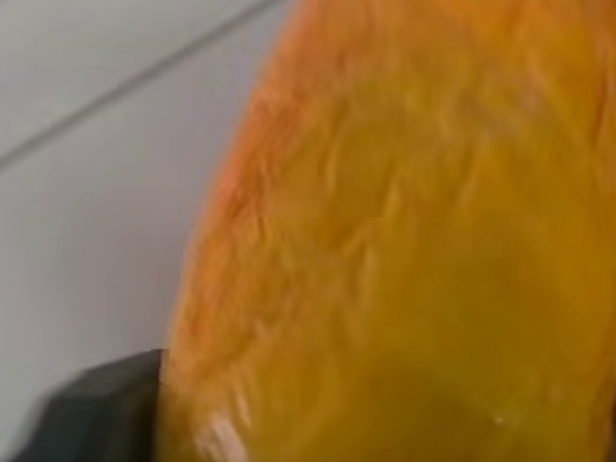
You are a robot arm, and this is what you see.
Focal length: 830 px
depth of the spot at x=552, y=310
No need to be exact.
7 centimetres
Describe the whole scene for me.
A blurry orange-yellow object with a wrinkled surface fills most of the view, very close to the camera. Behind it is a pale surface with a thin dark line running diagonally across the upper left. Something dark and out of focus sits in the lower left corner.
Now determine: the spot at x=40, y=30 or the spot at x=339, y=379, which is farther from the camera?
The spot at x=40, y=30
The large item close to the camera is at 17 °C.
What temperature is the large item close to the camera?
The large item is at 17 °C.
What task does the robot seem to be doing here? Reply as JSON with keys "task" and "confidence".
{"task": "handling or approaching an item right in front of the camera", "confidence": "low"}
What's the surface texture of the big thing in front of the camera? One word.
Wrinkled
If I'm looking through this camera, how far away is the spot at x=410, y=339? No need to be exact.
7 centimetres
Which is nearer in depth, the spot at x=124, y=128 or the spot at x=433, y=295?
The spot at x=433, y=295
